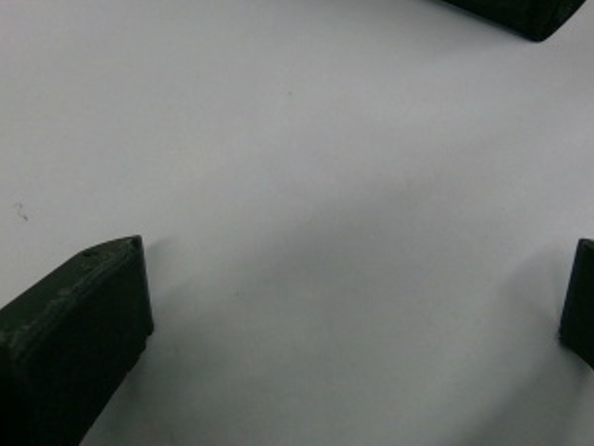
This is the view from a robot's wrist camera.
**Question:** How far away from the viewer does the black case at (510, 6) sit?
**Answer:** Roughly 13.0 centimeters.

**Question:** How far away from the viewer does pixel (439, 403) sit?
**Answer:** Roughly 9.2 centimeters.

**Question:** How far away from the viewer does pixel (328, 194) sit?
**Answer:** Roughly 11.6 centimeters.

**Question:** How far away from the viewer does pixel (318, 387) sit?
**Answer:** Roughly 9.5 centimeters.

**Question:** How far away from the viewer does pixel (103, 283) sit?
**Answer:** Roughly 7.2 centimeters.

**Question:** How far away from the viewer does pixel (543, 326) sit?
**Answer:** Roughly 9.7 centimeters.

